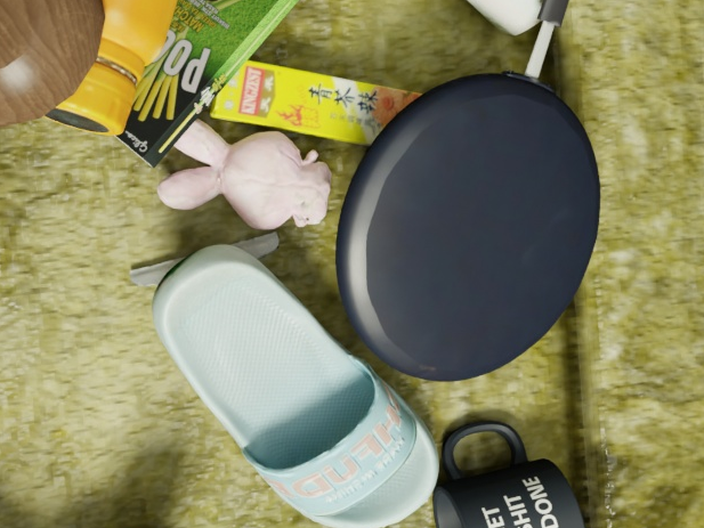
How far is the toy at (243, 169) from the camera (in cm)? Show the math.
Opposite edges: (174, 148), (330, 185)
True size ≈ 10.3 cm
Apparent size = √((330 - 174)² + (185 - 148)²) = 160 px
Focal length ≈ 1050 px
Distance from the camera = focal length · true size / apparent size = 1050 · 10.3 / 160 = 67.6 cm
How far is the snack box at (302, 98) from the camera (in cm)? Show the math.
Opposite edges: (210, 114), (418, 94)
True size ≈ 13.7 cm
Apparent size = √((418 - 210)² + (114 - 94)²) = 209 px
Distance from the camera = focal length · true size / apparent size = 1050 · 13.7 / 209 = 68.8 cm
